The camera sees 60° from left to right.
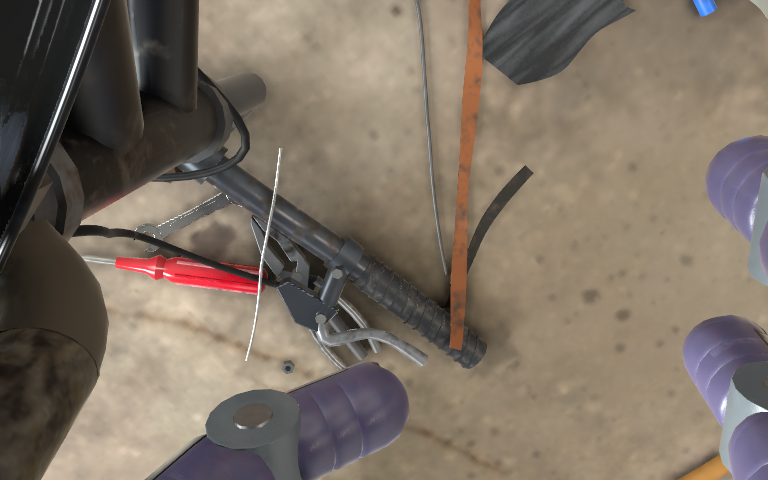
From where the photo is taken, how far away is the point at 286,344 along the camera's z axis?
0.54m

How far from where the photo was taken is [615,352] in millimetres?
560

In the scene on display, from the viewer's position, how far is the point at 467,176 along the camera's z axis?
1.653 feet

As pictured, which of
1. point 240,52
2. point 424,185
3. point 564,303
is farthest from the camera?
point 564,303

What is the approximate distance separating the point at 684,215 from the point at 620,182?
6.1 cm

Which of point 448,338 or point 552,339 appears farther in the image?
point 552,339

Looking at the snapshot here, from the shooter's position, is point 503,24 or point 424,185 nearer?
point 503,24

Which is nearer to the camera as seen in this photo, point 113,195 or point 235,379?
point 113,195

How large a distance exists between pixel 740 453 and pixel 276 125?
405 millimetres

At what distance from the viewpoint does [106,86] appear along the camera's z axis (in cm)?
22.3

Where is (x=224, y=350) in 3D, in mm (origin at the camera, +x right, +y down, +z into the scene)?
(-127, 88, 535)

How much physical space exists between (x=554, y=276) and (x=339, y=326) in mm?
176

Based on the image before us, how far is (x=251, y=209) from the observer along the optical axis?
1.511 ft

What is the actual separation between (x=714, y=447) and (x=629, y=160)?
281 millimetres

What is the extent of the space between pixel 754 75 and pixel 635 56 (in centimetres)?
9.3

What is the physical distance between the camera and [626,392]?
22.54 inches

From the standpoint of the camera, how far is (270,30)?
0.46 metres

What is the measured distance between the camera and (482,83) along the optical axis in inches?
19.08

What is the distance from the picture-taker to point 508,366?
0.56 metres

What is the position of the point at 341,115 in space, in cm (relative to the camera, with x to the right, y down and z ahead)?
(-3.1, -9.0, 48.5)

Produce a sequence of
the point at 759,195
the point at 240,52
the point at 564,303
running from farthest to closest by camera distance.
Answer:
1. the point at 564,303
2. the point at 240,52
3. the point at 759,195

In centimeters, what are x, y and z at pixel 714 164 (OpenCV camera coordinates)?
(7.1, -1.6, 14.4)

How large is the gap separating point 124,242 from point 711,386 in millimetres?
445
